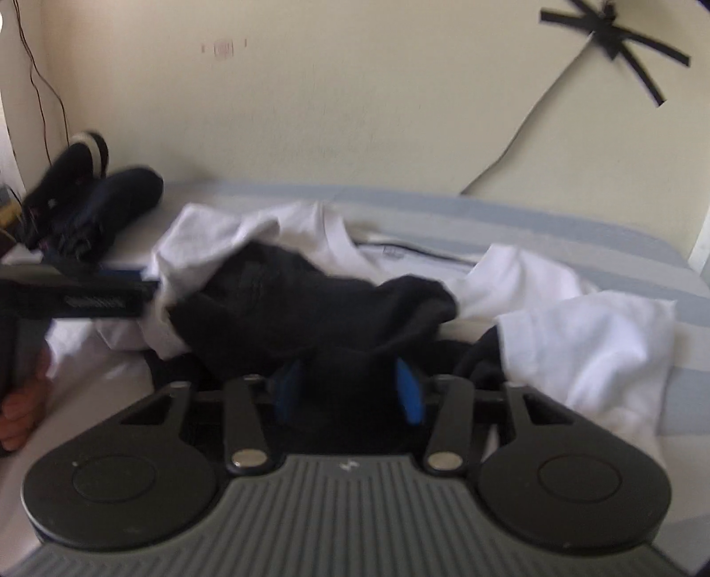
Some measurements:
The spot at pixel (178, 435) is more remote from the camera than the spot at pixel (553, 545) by 3 cm.
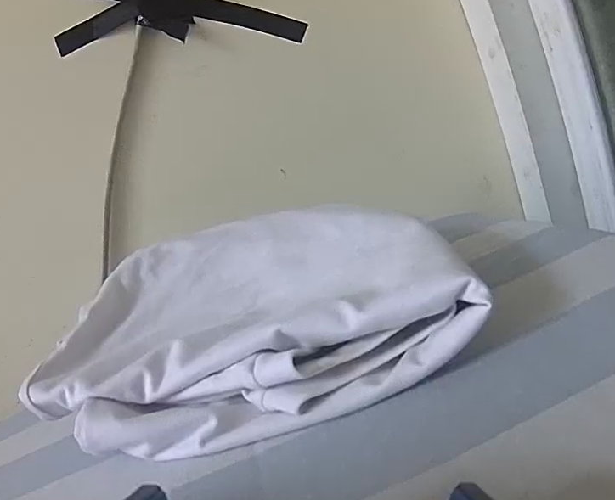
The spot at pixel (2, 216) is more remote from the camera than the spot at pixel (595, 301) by 12 cm.
